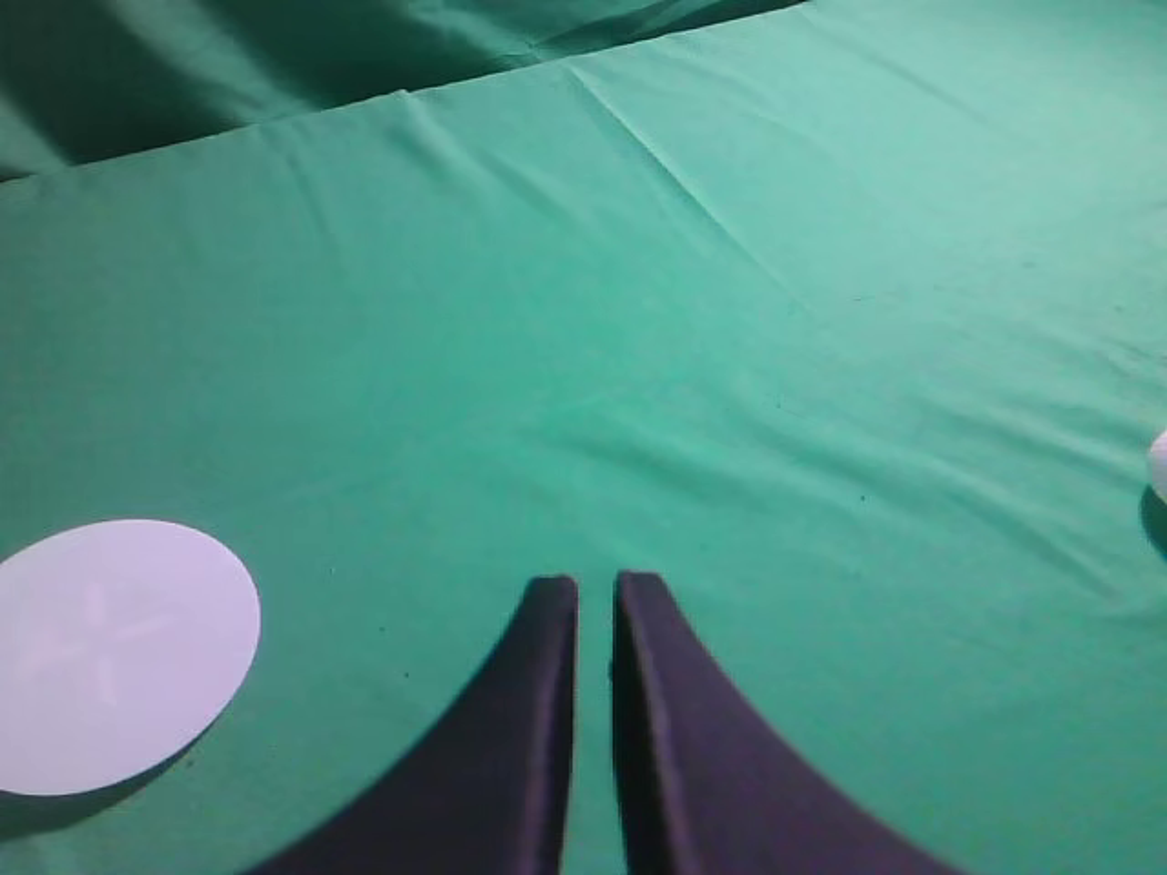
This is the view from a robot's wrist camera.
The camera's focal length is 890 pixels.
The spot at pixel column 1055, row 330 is 0 mm above the table.
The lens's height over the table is 314 mm.
